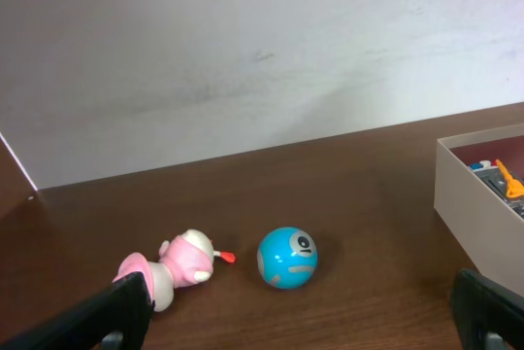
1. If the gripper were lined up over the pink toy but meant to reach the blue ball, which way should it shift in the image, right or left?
Right.
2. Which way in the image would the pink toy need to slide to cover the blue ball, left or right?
Right.
